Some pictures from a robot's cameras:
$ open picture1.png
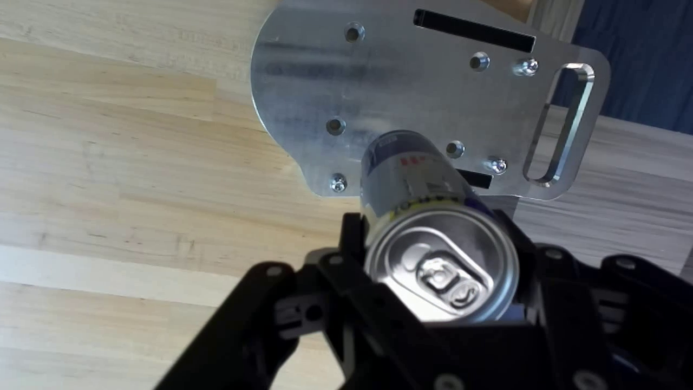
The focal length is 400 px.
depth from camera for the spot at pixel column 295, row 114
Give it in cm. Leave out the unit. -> 31.2
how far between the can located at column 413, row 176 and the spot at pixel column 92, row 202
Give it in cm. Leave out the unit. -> 28.8
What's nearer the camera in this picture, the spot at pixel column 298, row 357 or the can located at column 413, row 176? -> can located at column 413, row 176
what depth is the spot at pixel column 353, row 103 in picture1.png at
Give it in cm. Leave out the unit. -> 31.6
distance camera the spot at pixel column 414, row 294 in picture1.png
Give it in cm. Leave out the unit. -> 14.6
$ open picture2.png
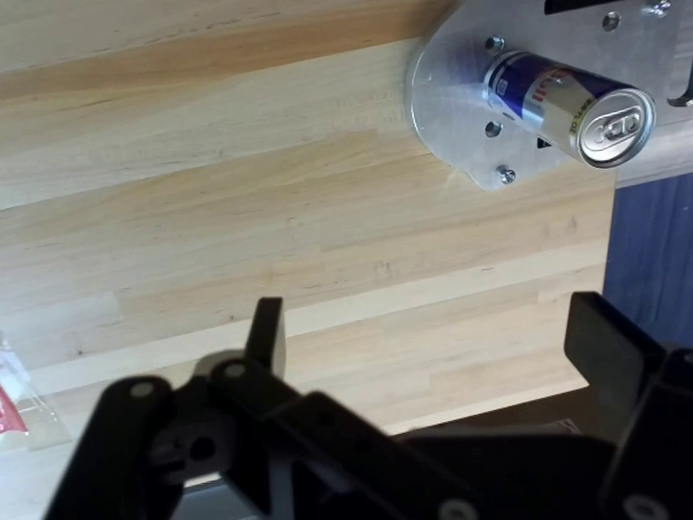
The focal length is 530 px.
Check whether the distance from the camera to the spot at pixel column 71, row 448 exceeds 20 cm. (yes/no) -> Yes
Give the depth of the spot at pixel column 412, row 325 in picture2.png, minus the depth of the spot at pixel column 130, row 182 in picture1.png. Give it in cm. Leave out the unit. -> 24.7
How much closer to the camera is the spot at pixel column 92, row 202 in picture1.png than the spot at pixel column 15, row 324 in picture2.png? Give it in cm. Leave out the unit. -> 15.6
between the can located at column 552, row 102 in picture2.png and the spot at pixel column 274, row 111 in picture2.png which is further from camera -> spot at pixel column 274, row 111 in picture2.png
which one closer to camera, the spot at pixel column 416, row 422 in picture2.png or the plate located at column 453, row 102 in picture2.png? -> plate located at column 453, row 102 in picture2.png
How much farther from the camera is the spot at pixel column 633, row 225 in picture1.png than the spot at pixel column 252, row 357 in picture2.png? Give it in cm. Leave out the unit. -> 119.5
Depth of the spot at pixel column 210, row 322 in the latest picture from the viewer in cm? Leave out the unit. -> 52.5
